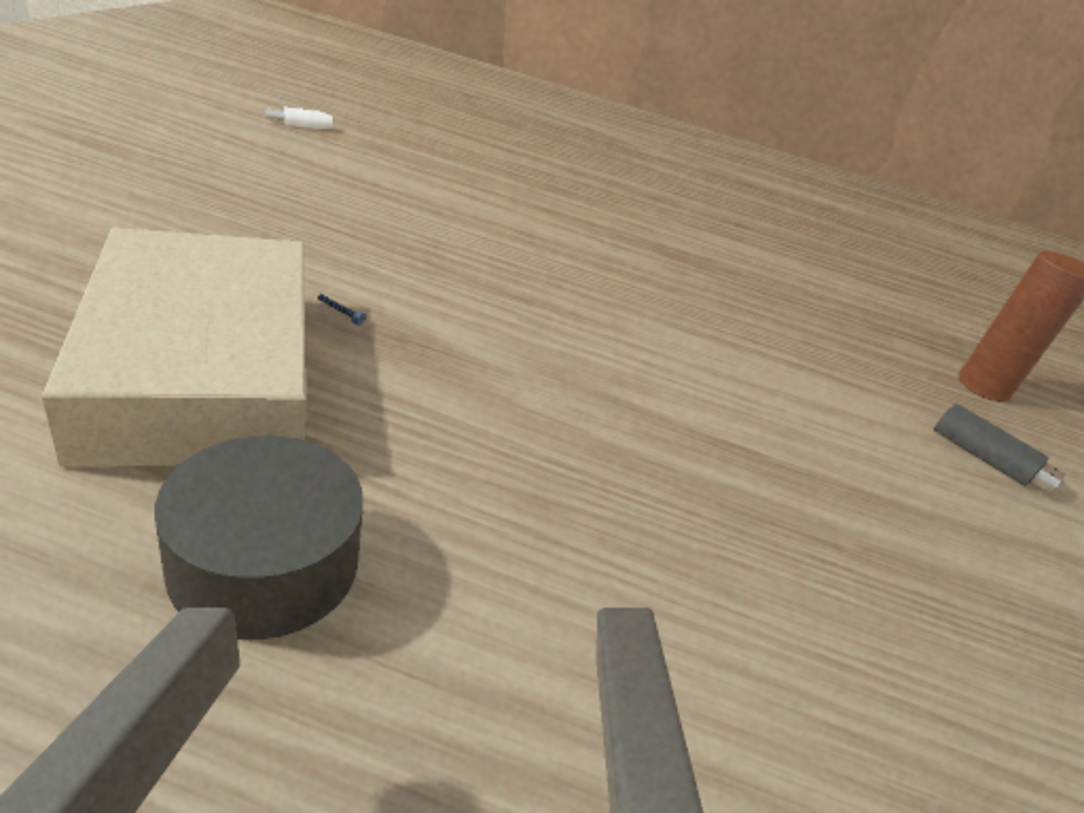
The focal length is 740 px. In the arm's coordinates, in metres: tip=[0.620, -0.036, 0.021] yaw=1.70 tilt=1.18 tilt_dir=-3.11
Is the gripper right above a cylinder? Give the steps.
Cylinder: at (261, 532)
Spot straight below the gripper: (394, 764)
Offset right in the picture ≈ -0.041 m
Offset up in the picture ≈ 0.040 m
Picture right, in the arm's axes = (cos(yaw), sin(yaw)) = (cos(1.70), sin(1.70)) = (-0.129, 0.992)
Picture up, in the arm's axes = (-sin(yaw), cos(yaw)) = (-0.992, -0.129)
Move = offset right · picture right + offset up · picture up = -0.041 · (-0.129, 0.992) + 0.040 · (-0.992, -0.129) = (-0.034, -0.046) m
New position = tip + move = (0.620, -0.036) + (-0.034, -0.046) = (0.586, -0.082) m
Length of the move = √((-0.034)² + (-0.046)²) = 0.057 m
Lined up (within 0.02 m)? 0.057 ≥ 0.02, so no
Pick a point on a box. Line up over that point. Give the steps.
Box: at (181, 350)
Spot straight below the gripper: (394, 764)
Offset right in the picture ≈ -0.083 m
Offset up in the picture ≈ 0.100 m
Picture right, in the arm's axes = (cos(yaw), sin(yaw)) = (cos(1.70), sin(1.70)) = (-0.129, 0.992)
Picture up, in the arm's axes = (-sin(yaw), cos(yaw)) = (-0.992, -0.129)
Move = offset right · picture right + offset up · picture up = -0.083 · (-0.129, 0.992) + 0.100 · (-0.992, -0.129) = (-0.088, -0.095) m
New position = tip + move = (0.620, -0.036) + (-0.088, -0.095) = (0.532, -0.131) m
Length of the move = √((-0.088)² + (-0.095)²) = 0.129 m
Lined up already (within 0.02 m)? 0.129 ≥ 0.02, so no
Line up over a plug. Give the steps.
Plug: at (998, 449)
Spot straight below the gripper: (394, 764)
Offset right in the picture ≈ 0.222 m
Offset up in the picture ≈ 0.154 m
Picture right, in the arm's axes = (cos(yaw), sin(yaw)) = (cos(1.70), sin(1.70)) = (-0.129, 0.992)
Picture up, in the arm's axes = (-sin(yaw), cos(yaw)) = (-0.992, -0.129)
Move = offset right · picture right + offset up · picture up = 0.222 · (-0.129, 0.992) + 0.154 · (-0.992, -0.129) = (-0.181, 0.200) m
New position = tip + move = (0.620, -0.036) + (-0.181, 0.200) = (0.439, 0.164) m
Length of the move = √((-0.181)² + 0.200²) = 0.270 m
Lined up already (within 0.02 m)? 0.270 ≥ 0.02, so no
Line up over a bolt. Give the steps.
Bolt: at (354, 316)
Spot straight below the gripper: (394, 764)
Offset right in the picture ≈ -0.046 m
Offset up in the picture ≈ 0.171 m
Picture right, in the arm's axes = (cos(yaw), sin(yaw)) = (cos(1.70), sin(1.70)) = (-0.129, 0.992)
Picture up, in the arm's axes = (-sin(yaw), cos(yaw)) = (-0.992, -0.129)
Move = offset right · picture right + offset up · picture up = -0.046 · (-0.129, 0.992) + 0.171 · (-0.992, -0.129) = (-0.164, -0.068) m
New position = tip + move = (0.620, -0.036) + (-0.164, -0.068) = (0.456, -0.104) m
Length of the move = √((-0.164)² + (-0.068)²) = 0.178 m
Lined up already (within 0.02 m)? 0.178 ≥ 0.02, so no
